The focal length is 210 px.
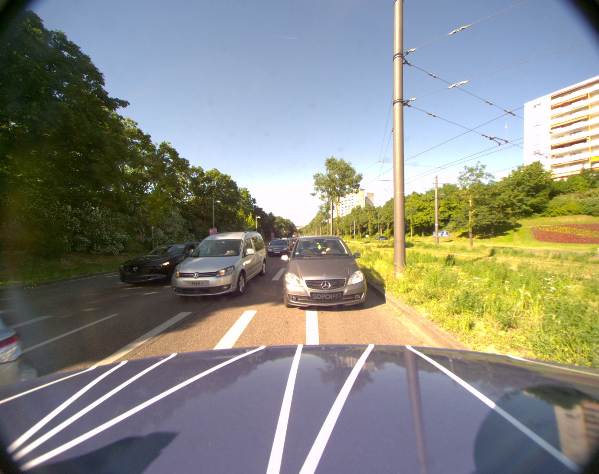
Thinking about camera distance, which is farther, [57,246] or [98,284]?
[57,246]

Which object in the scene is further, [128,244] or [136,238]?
[136,238]

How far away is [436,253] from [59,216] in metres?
26.5

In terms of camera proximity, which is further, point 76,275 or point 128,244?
point 128,244

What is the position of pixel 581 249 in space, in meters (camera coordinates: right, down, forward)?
(29.30, 1.03, 21.96)

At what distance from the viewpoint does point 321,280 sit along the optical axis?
4203 mm

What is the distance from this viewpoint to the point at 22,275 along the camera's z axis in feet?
31.3

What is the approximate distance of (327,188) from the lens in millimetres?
17641

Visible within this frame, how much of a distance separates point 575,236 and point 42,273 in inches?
2006

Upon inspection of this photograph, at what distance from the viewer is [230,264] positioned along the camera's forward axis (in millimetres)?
5678

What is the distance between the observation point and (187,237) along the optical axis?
25.1m

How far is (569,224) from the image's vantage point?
101ft

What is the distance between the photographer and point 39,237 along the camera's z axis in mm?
11712

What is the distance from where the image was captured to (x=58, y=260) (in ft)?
38.5

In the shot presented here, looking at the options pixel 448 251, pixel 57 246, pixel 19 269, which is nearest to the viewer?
pixel 19 269

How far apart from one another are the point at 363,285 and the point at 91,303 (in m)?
7.48

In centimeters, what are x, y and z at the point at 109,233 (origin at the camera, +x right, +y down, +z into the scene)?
(-1444, -41, 1591)

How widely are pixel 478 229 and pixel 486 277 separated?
3615 cm

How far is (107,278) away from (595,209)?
56267 mm

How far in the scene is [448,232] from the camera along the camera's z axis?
126ft

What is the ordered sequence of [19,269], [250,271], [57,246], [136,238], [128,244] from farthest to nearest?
[136,238] → [128,244] → [57,246] → [19,269] → [250,271]

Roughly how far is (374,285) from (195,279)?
193 inches

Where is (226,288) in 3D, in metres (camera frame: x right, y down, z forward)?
(-1.81, 1.22, 5.17)
